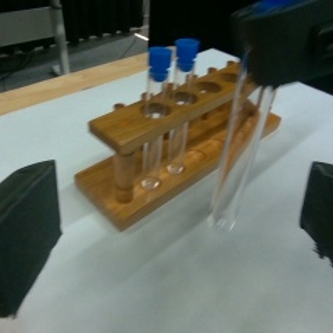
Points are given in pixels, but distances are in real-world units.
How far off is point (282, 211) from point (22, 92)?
0.384 meters

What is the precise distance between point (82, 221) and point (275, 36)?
199 mm

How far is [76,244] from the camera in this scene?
223mm

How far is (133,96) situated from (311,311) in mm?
312

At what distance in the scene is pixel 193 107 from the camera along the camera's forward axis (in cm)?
22.4

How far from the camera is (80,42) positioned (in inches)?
87.71

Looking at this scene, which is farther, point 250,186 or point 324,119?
point 324,119

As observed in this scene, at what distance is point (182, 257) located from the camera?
0.224 metres

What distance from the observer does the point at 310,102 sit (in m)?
0.436

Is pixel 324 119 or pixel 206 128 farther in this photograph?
pixel 324 119

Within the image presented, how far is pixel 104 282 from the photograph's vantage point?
203mm

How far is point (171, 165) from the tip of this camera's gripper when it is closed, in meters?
0.156

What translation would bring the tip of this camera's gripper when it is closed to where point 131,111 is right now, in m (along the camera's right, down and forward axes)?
(-0.030, -0.045, 0.098)

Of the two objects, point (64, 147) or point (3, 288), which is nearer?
point (3, 288)

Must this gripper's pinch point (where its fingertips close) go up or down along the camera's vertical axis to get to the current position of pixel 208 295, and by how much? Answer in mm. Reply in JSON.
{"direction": "down", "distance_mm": 80}

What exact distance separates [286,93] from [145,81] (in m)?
0.208

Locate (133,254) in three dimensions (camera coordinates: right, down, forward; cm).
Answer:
(-2.4, 6.5, 22.2)

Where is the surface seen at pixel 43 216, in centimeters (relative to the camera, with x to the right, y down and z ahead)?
(-3.4, 1.4, 8.2)

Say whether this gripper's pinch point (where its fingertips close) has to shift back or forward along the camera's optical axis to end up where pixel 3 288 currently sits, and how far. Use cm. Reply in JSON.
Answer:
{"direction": "back", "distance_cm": 4.8}

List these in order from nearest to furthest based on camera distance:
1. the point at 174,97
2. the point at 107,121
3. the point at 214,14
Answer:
1. the point at 107,121
2. the point at 174,97
3. the point at 214,14

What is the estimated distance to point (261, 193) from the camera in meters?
0.284

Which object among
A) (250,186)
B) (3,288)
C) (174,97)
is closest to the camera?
(3,288)

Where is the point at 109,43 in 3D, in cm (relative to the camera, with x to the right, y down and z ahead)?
(-44.1, -93.6, 226.6)

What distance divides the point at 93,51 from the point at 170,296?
2.200 m

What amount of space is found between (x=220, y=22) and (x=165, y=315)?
1.219 meters

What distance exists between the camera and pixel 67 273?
205 mm

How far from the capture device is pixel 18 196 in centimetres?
7.2
